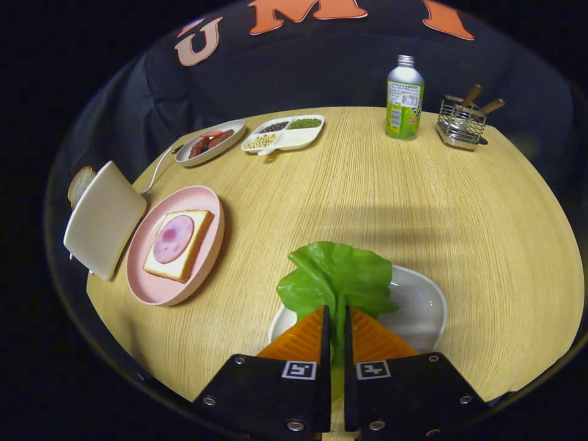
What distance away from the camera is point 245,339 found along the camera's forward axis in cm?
16.6

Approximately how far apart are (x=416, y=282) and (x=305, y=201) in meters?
0.171

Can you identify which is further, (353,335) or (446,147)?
(446,147)

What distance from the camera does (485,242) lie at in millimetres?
148

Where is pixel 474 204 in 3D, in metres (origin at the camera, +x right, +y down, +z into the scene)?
(0.225, -0.028, 0.178)

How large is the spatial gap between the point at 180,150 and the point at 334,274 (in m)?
0.569

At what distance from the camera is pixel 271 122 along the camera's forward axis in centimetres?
44.3

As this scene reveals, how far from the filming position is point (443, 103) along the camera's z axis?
0.798 feet

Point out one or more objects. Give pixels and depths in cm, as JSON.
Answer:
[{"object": "table", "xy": [406, 202], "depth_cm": 21.2}, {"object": "white tray", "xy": [421, 306], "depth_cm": 13.2}, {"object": "leafy greens", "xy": [339, 275], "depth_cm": 14.5}]

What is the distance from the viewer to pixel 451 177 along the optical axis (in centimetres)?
21.3

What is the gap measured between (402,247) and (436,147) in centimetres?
23.3

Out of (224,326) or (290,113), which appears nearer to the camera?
(224,326)

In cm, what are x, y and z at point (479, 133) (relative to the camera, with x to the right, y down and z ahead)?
(29.8, -18.1, 19.8)

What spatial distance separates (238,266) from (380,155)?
0.268 metres

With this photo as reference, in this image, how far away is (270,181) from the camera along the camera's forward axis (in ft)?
0.999

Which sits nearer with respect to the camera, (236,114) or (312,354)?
(312,354)

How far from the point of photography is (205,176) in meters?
0.384

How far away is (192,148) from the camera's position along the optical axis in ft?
1.528
